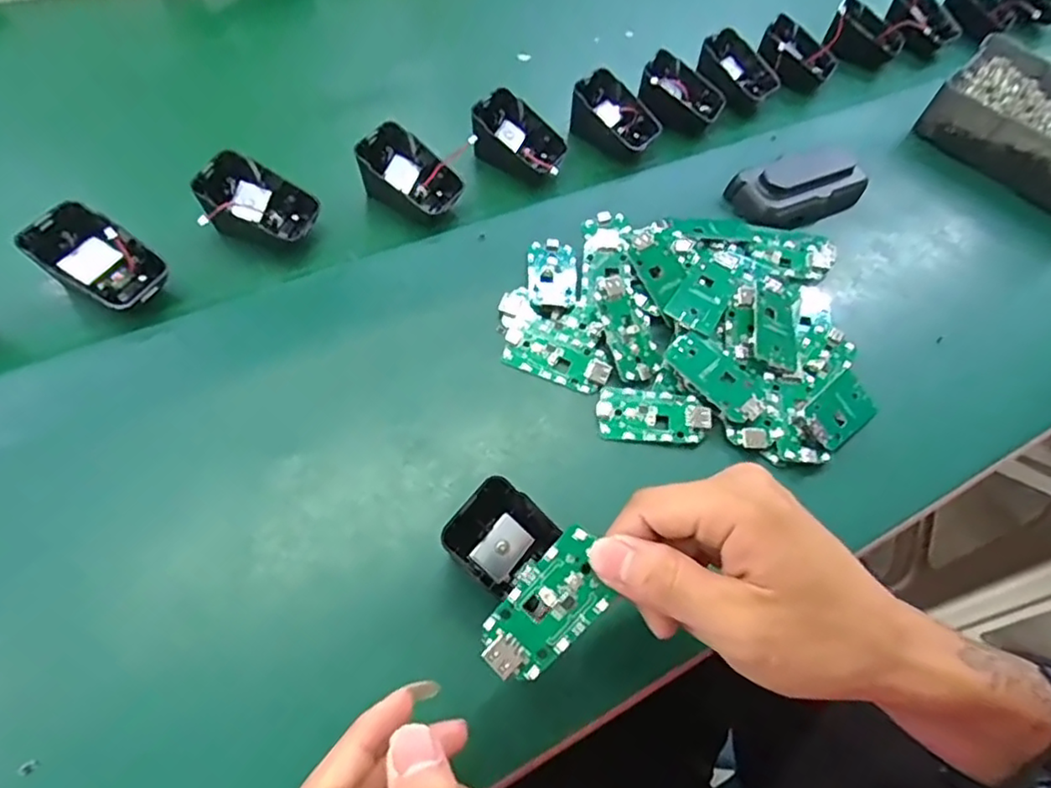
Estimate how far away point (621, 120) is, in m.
0.462
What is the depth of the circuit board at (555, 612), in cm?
24.7
